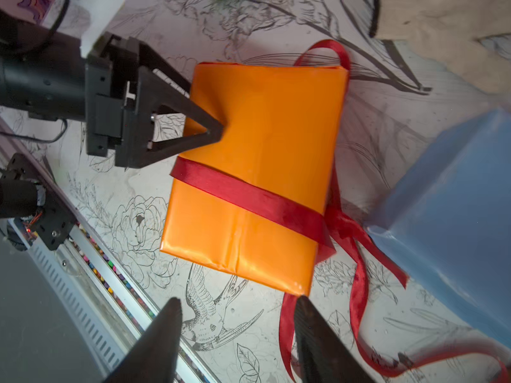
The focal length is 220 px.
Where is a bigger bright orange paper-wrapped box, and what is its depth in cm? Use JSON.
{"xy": [254, 159], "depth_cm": 18.5}
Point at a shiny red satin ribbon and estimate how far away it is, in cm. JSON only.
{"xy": [248, 195], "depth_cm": 18.1}
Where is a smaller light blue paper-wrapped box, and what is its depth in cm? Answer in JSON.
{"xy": [473, 232], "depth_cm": 16.6}
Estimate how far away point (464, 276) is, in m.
0.166
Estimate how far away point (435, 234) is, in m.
0.172
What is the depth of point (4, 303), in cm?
41.4
